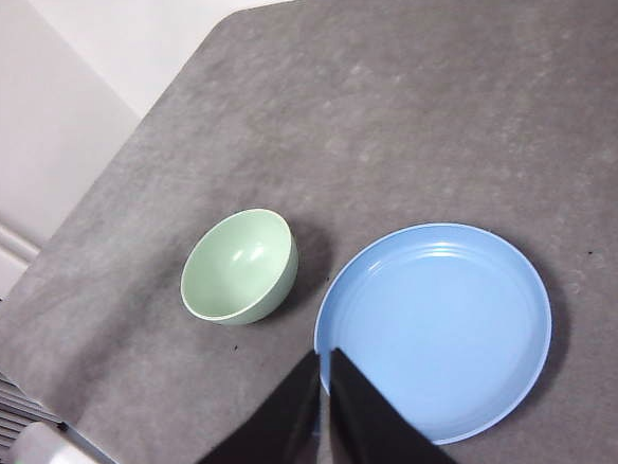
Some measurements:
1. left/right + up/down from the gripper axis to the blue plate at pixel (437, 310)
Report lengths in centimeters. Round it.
10 right, 13 down
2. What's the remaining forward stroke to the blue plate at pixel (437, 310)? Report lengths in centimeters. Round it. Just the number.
27
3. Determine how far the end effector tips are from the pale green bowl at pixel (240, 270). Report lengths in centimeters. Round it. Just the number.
44
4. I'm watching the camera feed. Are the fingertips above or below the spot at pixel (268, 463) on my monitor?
above
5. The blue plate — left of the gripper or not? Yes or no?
no
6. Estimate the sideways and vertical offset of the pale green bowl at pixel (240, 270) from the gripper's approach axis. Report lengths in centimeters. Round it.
9 left, 15 down
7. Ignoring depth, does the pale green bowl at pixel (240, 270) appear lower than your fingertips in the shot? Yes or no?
no
